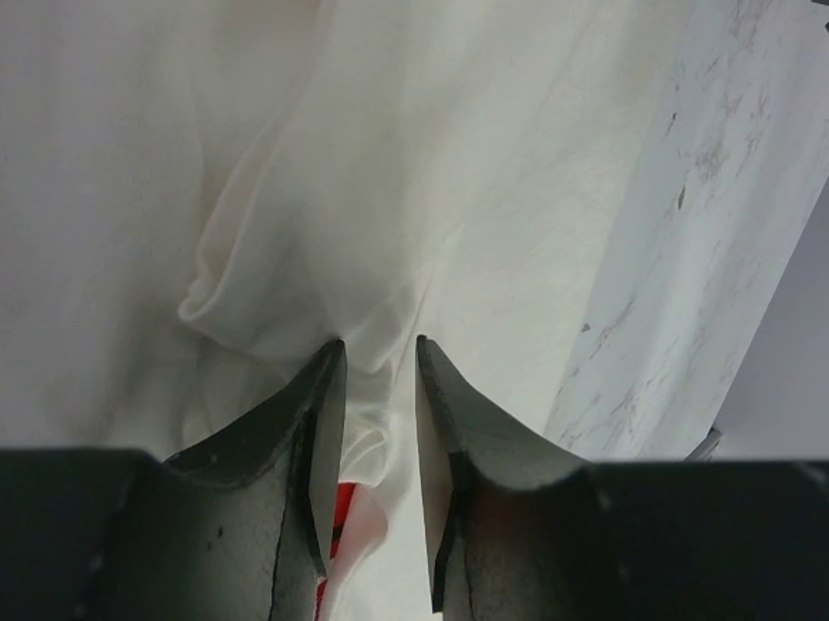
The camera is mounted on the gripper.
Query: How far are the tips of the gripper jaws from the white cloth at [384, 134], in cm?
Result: 5.6 centimetres.
